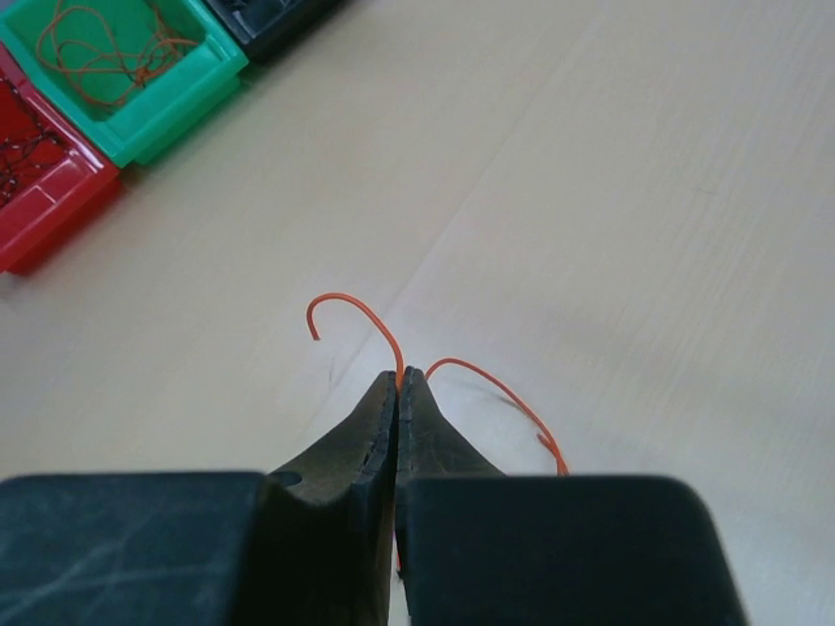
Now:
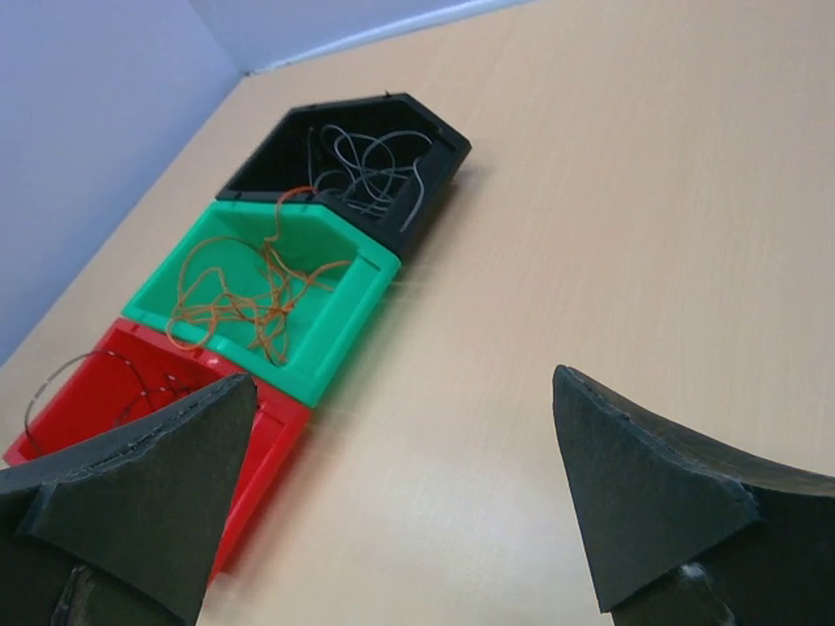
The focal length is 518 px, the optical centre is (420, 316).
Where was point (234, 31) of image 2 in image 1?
out of view
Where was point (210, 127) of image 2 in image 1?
out of view
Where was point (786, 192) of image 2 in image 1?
out of view
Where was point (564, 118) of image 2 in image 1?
[753, 51]
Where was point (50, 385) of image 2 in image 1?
out of view
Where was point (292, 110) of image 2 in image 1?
out of view
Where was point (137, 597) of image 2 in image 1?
on the gripper
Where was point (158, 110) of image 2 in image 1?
out of view
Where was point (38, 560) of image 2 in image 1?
on the gripper
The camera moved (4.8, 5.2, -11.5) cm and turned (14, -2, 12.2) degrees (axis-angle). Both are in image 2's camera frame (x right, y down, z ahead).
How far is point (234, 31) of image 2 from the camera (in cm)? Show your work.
Same point in image 1: out of view, so can't triangulate
Depth ≈ 83.5 cm
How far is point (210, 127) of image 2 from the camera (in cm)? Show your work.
Same point in image 1: out of view, so can't triangulate
Depth ≈ 78.2 cm
